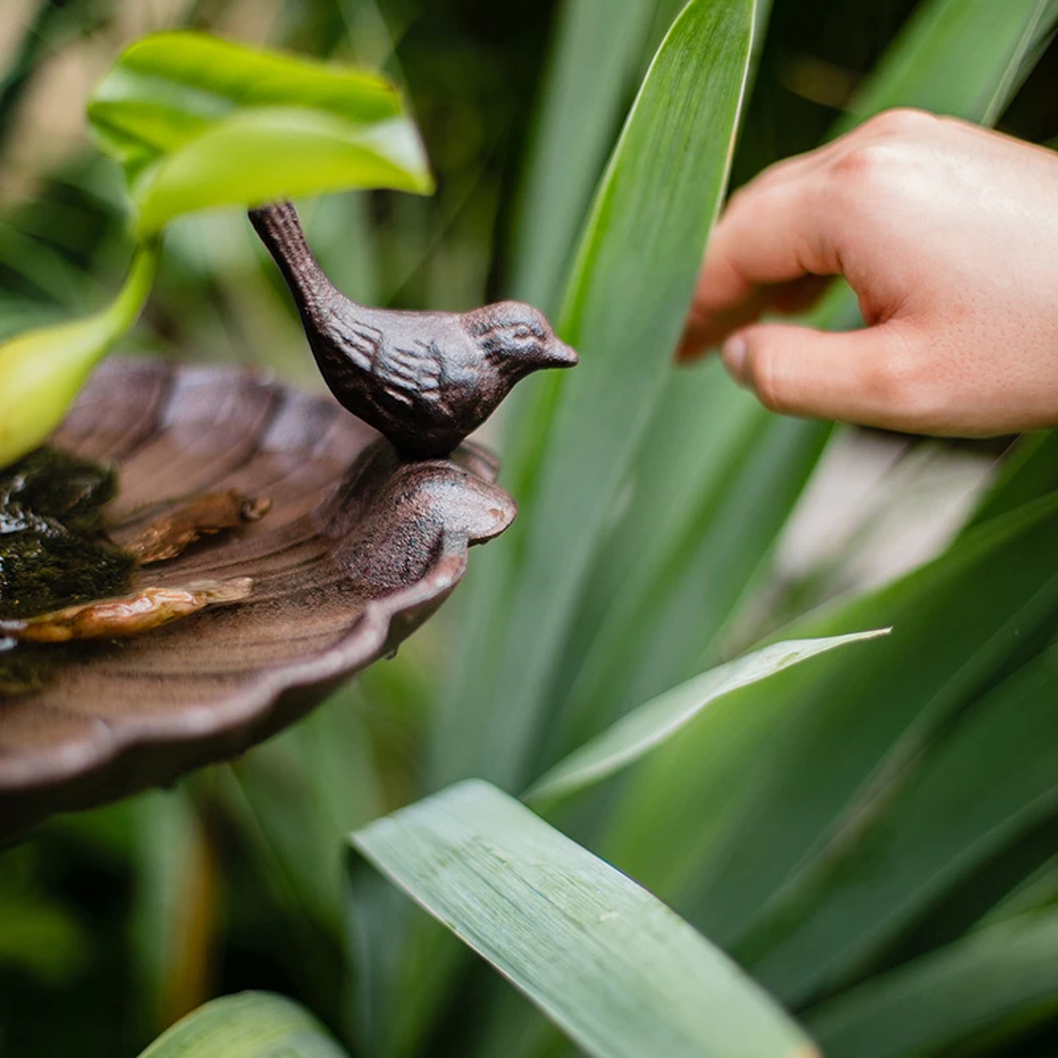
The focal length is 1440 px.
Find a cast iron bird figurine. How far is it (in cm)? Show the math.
Location: (409, 351)
Endpoints: (250, 218), (504, 396)
Span in the image = sqrt((504 - 250)^2 + (396 - 218)^2) = 310 px
Physical span: about 7.0 cm
Depth = focal length * physical span / span in the image = 1440 * 7.0 / 310 = 32.5 cm
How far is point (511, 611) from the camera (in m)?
0.46
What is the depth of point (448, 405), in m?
0.32
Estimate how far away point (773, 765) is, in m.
0.43
